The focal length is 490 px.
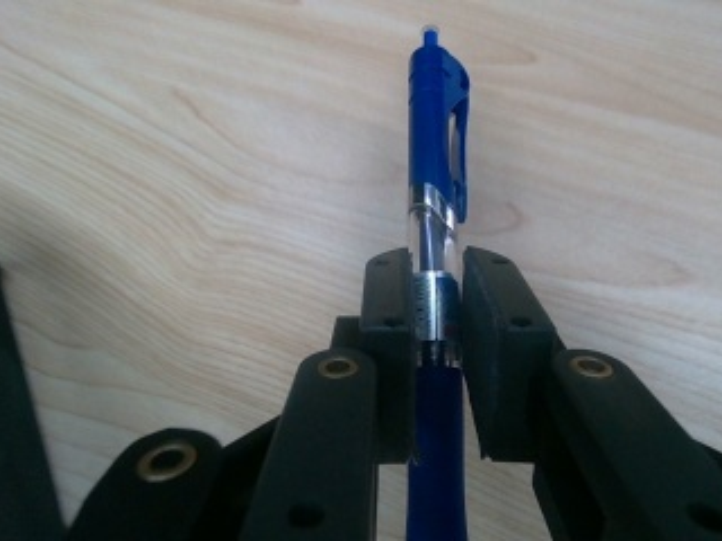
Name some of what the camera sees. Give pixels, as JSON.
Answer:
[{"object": "blue pen", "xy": [434, 170]}]

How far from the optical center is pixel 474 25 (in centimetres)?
18.4

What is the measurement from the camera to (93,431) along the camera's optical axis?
0.490 ft

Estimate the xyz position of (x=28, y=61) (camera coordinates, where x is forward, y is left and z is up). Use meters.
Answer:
(0.212, 0.139, 0.088)

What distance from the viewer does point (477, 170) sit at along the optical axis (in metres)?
0.161

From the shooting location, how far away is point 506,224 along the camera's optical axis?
15.3 centimetres

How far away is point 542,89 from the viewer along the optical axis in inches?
6.65

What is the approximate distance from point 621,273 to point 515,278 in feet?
0.234

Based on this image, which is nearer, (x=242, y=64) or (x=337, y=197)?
(x=337, y=197)

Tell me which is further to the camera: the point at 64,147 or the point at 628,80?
the point at 64,147

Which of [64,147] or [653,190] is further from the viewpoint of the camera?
[64,147]

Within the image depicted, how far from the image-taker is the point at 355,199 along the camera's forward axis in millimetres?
164

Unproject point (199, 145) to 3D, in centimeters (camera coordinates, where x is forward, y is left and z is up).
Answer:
(18.2, 5.9, 4.6)

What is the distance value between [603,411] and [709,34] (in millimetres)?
174

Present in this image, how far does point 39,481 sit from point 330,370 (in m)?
0.115

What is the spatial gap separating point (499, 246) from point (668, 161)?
0.063 meters

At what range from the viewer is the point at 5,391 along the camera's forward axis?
0.144m

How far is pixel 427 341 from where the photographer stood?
9.5 cm
